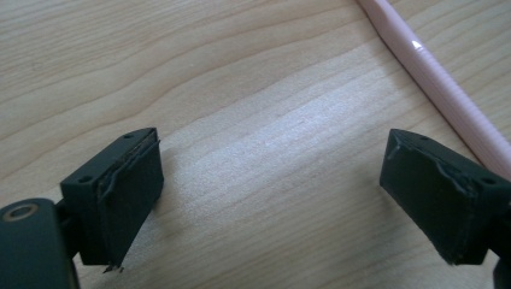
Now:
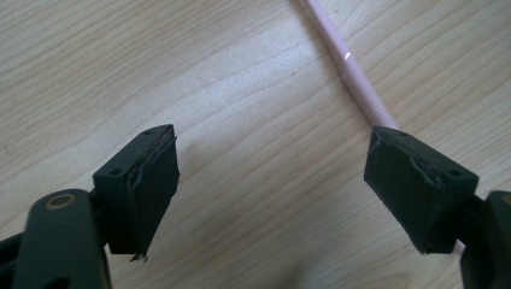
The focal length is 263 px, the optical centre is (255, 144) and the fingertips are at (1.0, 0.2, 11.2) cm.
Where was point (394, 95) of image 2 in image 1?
[448, 53]
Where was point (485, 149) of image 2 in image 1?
out of view
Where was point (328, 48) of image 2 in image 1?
[366, 12]
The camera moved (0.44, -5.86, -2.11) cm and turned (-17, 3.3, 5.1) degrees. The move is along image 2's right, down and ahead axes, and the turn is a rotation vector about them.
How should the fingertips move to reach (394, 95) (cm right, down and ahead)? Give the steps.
Same point in image 1: (448, 53)
Lens distortion: small
With the camera's turn undone = (448, 53) rotated by (17, -3.3, -5.1) degrees = (443, -61)
Shift in y = -61 - 95 = -156 px
Pixels from centre = -61 - 144 = -205 px
Depth = (focal length * move down - pixels from centre * move ahead) / shift = (263 * (-5.86) - (-205) * (-2.11)) / (-156) = (-1541.18 - 432.55) / (-156) = -1973.73 / (-156) = 12.7 cm
Right of the camera = (x - centre x) * depth / focal length = (394 - 255) * 12.7 / 263 = 6.7 cm
Down from the camera = (y - centre y) * depth / focal length = (95 - 144) * 12.7 / 263 = -2.4 cm
From the fingertips = (right, down, depth) - fingertips = (6.7, -2.4, 12.7) - (1.0, 0.2, 11.2) = (5.7, -2.6, 1.5) cm
Between the fingers? no
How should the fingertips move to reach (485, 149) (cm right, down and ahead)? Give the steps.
Same point in image 1: out of view, so can't triangulate
Estimated depth ~ 13.4 cm
Right of the camera ~ 11.9 cm
Down from the camera ~ 0.3 cm
From the fingertips = (right, down, depth) - fingertips = (11.9, 0.3, 13.4) - (1.0, 0.2, 11.2) = (10.9, 0.1, 2.2) cm
Between the fingers? no
